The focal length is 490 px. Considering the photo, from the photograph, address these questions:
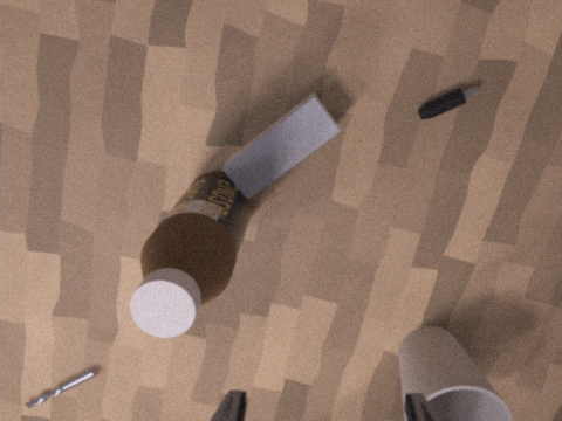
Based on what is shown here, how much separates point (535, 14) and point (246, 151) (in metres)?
0.217

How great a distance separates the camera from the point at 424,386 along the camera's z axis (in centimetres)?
33.3

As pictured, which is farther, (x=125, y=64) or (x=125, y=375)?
(x=125, y=375)

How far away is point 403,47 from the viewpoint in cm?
33.4

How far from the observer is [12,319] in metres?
0.421

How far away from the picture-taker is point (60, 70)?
0.352 meters

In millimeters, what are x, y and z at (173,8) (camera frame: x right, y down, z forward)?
(-72, -136, 334)

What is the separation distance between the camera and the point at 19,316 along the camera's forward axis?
0.419m

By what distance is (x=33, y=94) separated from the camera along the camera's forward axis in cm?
35.8

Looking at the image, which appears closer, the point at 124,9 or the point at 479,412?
the point at 124,9

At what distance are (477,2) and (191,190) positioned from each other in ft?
0.754

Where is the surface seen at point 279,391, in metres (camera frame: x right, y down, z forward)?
(-0.001, 0.160, 0.433)

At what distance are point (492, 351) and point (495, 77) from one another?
229 mm

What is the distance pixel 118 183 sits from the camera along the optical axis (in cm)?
37.7

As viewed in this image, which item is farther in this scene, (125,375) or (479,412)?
(125,375)

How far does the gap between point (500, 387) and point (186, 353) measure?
0.909 ft

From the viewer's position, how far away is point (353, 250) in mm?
386
